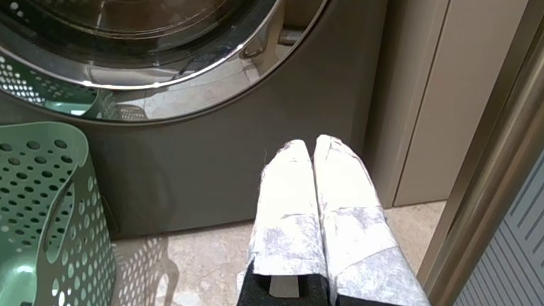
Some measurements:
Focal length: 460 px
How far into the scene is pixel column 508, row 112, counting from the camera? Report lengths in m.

0.320 m

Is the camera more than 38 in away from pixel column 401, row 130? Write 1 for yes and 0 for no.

0

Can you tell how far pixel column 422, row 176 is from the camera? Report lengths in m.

0.847 m

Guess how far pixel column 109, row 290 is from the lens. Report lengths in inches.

29.7 in

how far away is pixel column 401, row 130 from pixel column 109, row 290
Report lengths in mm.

556 mm

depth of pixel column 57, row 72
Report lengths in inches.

22.8 in

